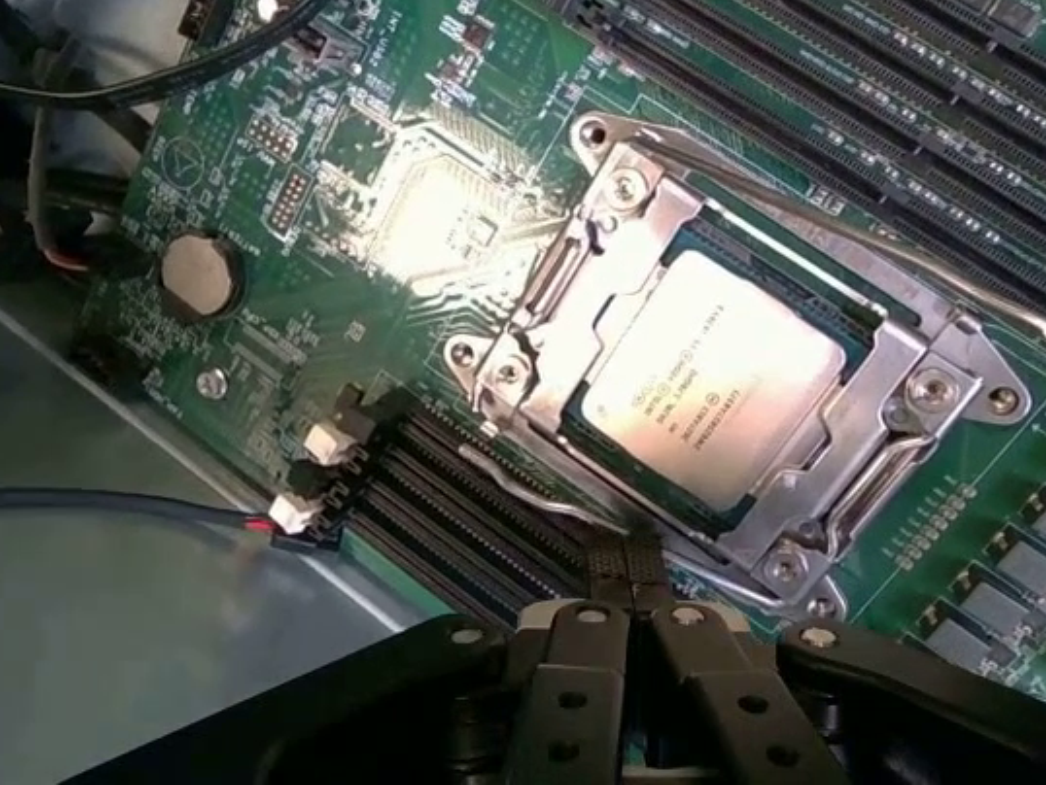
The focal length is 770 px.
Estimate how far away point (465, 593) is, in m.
0.175
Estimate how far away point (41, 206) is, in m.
0.160
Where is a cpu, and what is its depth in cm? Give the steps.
Location: (716, 379)
Endpoints: (648, 467), (772, 296)
Span in the image = sqrt((772 - 648)^2 + (467 - 296)^2) = 211 px
Real span ≈ 4.2 cm
Depth = focal length * real span / span in the image = 770 * 4.2 / 211 = 15.3 cm
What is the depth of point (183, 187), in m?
0.183
